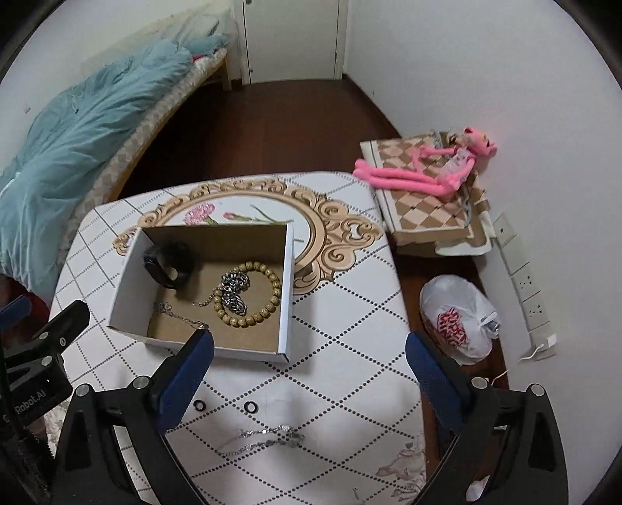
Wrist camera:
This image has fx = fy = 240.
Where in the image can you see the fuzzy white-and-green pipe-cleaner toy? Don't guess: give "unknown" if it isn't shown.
unknown
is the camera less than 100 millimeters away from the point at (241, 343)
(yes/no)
no
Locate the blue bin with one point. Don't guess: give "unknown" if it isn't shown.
unknown
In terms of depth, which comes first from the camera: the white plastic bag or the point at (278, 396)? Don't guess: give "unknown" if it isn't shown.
It's the point at (278, 396).
